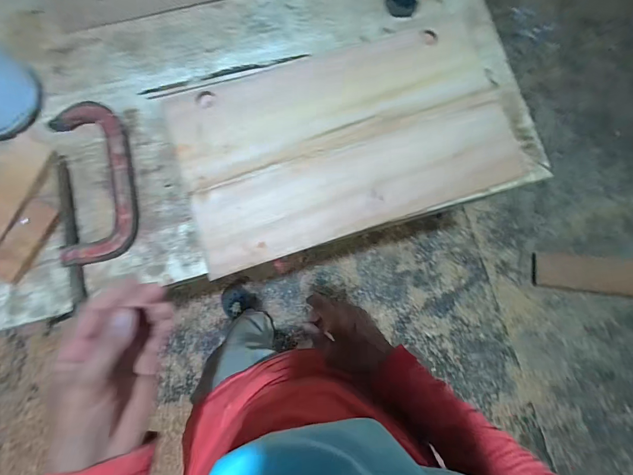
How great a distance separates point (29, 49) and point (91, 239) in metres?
0.38

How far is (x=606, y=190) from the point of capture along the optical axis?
61.15 inches

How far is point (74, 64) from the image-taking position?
1.970ft

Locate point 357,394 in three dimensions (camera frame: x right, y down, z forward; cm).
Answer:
(4.9, 18.9, 37.7)

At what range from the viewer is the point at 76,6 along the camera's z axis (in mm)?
608

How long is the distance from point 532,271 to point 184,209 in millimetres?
1564

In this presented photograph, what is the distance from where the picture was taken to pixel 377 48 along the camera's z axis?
0.63 m

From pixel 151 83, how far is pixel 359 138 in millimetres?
411

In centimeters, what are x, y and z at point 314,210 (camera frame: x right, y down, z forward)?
(-0.4, -4.8, 56.7)

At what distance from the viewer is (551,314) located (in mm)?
1469

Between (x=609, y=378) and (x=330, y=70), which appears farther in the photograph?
(x=609, y=378)

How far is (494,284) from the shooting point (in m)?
1.45

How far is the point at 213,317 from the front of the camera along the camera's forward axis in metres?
1.36

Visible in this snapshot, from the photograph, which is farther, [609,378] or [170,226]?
[609,378]

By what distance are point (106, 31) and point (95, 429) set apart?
0.71 metres

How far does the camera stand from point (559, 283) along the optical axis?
147.0 centimetres

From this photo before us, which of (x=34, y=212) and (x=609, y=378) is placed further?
(x=609, y=378)

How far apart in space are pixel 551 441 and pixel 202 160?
1.80 m

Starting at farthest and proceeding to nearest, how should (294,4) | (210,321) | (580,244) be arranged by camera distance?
(580,244)
(210,321)
(294,4)

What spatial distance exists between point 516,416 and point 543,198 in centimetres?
100.5

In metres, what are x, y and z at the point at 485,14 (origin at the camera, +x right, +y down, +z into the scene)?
(0.356, -0.469, 0.659)

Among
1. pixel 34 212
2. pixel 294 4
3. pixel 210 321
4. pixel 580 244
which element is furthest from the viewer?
pixel 580 244

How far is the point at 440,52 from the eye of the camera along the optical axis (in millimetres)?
626
